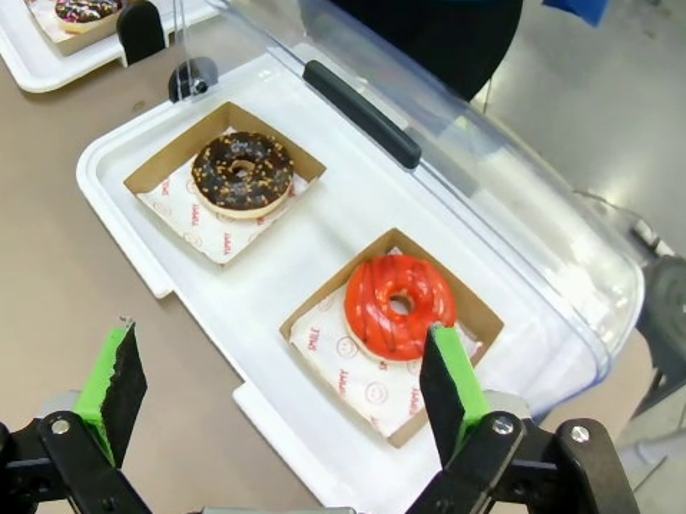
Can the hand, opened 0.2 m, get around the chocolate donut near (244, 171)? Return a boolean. true
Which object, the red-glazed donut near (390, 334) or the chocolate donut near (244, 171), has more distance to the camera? the chocolate donut
